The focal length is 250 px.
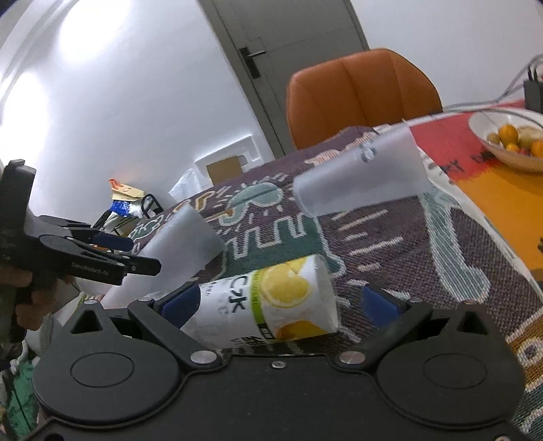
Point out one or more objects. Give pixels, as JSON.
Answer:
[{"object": "fruit bowl", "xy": [509, 142]}]

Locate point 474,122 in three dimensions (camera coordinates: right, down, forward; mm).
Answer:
(317, -165, 293)

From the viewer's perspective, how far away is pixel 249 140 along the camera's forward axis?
1653 mm

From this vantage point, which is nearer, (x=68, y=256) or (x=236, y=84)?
(x=68, y=256)

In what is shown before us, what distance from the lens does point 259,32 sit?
124.5 cm

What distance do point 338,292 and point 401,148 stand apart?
151mm

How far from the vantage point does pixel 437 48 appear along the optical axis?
68.2 centimetres

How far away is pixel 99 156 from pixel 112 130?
0.260 m

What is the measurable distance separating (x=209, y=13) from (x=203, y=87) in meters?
0.530

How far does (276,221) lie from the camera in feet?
1.134

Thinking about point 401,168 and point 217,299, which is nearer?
point 217,299

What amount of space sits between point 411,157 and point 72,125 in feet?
7.493

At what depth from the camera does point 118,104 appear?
1416 mm

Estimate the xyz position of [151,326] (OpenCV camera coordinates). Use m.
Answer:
(-0.040, 0.032, 0.068)

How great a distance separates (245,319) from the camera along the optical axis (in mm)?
171

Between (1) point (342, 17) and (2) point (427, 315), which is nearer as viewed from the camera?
(2) point (427, 315)

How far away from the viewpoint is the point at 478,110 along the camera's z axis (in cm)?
38.4

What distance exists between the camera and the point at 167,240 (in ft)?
0.924
